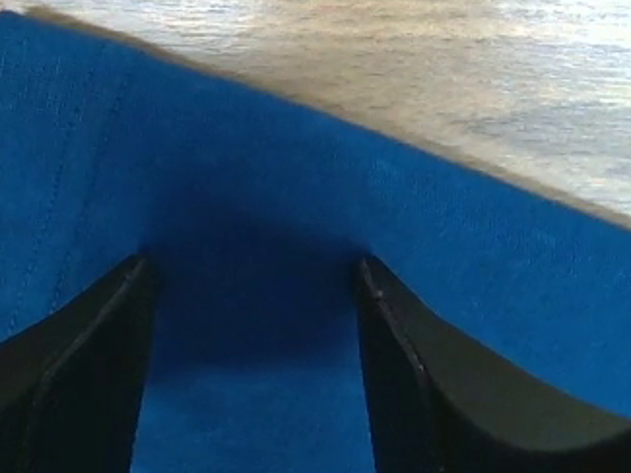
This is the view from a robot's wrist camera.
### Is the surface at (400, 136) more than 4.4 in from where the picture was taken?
yes

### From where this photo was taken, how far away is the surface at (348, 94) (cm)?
14.2

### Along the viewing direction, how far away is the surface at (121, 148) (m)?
0.143

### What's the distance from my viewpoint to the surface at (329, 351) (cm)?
15.9

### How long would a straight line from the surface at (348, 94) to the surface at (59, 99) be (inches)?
2.1

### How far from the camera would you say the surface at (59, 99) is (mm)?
140

